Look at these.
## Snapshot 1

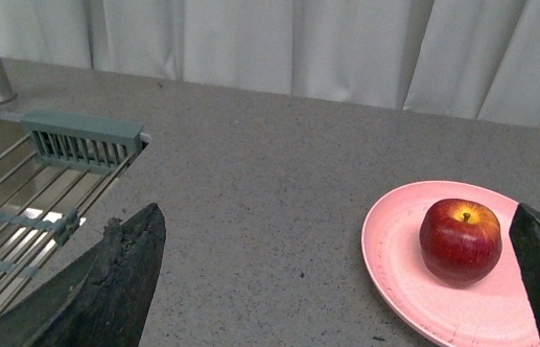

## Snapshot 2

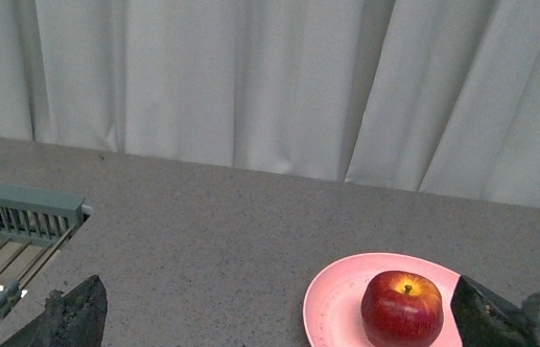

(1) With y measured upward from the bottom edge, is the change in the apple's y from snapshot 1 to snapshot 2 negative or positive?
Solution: negative
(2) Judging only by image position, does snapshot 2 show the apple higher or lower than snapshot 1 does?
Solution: lower
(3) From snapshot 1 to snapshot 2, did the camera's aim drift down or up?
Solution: up
